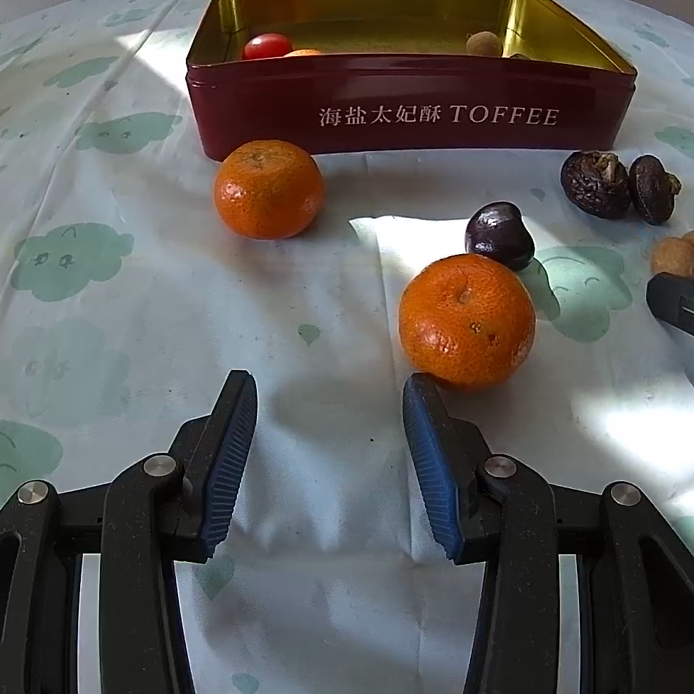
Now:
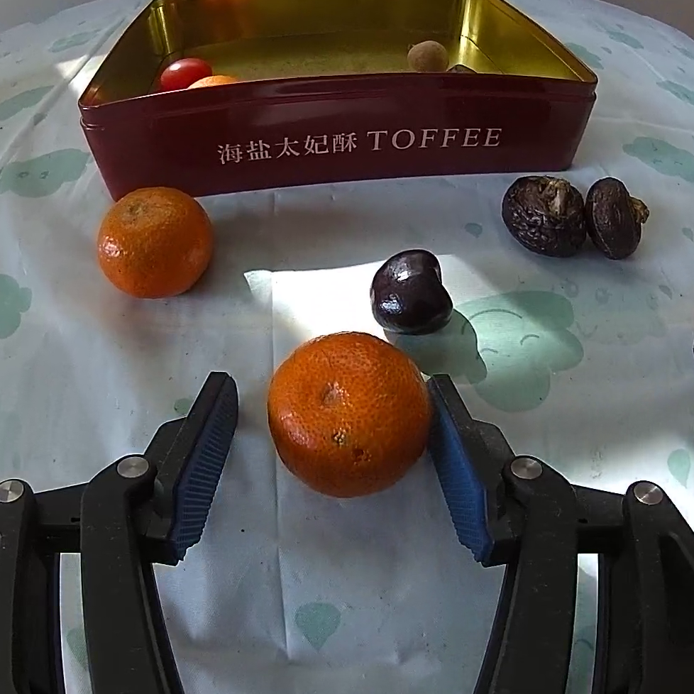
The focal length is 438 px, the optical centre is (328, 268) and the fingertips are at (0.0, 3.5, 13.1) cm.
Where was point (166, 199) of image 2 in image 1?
[286, 149]
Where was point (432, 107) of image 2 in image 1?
[497, 88]
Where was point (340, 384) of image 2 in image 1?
[472, 285]
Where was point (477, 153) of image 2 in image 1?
[537, 131]
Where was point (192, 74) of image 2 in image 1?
[276, 46]
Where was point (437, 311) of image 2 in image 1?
[521, 253]
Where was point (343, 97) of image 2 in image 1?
[420, 73]
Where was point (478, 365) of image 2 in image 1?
[552, 301]
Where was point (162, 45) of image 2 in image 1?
[230, 23]
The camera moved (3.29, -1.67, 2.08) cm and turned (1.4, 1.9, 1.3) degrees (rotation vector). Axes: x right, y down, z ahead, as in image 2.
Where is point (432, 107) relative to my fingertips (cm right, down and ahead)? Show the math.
Match in image 1: (497, 88)
Lens distortion: too large to triangulate
Estimated depth ~ 16.3 cm
Right of the camera ~ 4.2 cm
Down from the camera ~ -6.5 cm
From the fingertips = (right, down, depth) - fingertips = (4.2, -6.5, 16.3) - (0.0, 3.5, 13.1) = (4.2, -10.0, 3.2) cm
Would closing now pinch that exact spot? no
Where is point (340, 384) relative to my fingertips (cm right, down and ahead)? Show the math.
Match in image 1: (472, 285)
Lens distortion: small
Without the rotation = (472, 285) rotated by (-1.4, -1.9, -1.3) degrees = (457, 292)
Parallax in x = 457 - 340 = 117 px
Pixels from centre = 457 - 328 = 129 px
Depth = (focal length * move right - pixels from centre * move ahead) / parallax = (438 * 3.29 - 129 * 2.08) / 117 = (1441.02 - 268.32) / 117 = 1172.7 / 117 = 10.0 cm
Right of the camera = (x - centre x) * depth / focal length = (340 - 328) * 10.0 / 438 = 0.3 cm
Down from the camera = (y - centre y) * depth / focal length = (384 - 268) * 10.0 / 438 = 2.6 cm
From the fingertips = (right, down, depth) - fingertips = (0.3, 2.6, 10.0) - (0.0, 3.5, 13.1) = (0.3, -0.9, -3.1) cm
Would closing now pinch that exact spot? maybe
